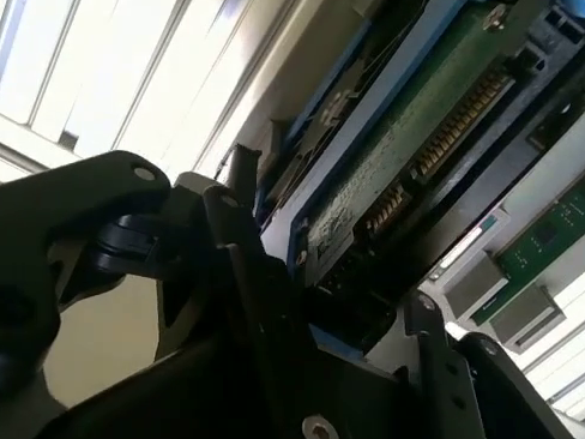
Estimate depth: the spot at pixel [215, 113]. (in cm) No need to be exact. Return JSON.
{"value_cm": 23}
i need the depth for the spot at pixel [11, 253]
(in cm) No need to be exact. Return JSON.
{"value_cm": 7}
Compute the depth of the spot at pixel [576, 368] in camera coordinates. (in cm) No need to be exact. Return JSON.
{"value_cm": 32}
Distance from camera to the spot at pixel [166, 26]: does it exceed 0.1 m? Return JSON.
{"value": true}
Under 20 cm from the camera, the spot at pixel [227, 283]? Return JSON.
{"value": true}
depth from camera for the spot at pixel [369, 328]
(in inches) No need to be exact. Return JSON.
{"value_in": 4}
